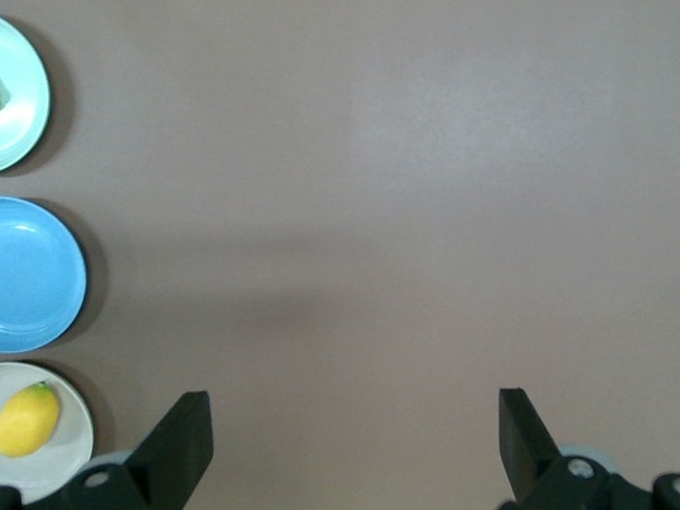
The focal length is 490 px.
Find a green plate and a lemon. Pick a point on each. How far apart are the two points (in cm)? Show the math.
Green plate: pixel (14, 131), depth ~ 58.8 cm
Lemon: pixel (25, 422), depth ~ 59.0 cm
Gap across the image ~ 35.4 cm
Depth gap = 59.0 - 58.8 = 0.2 cm
Distance = sqrt(gap across the image**2 + depth gap**2) = sqrt(35.4**2 + 0.2**2) = 35.4 cm
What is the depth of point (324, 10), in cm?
60.2
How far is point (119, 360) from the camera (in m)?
0.64
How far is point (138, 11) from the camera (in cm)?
59.9
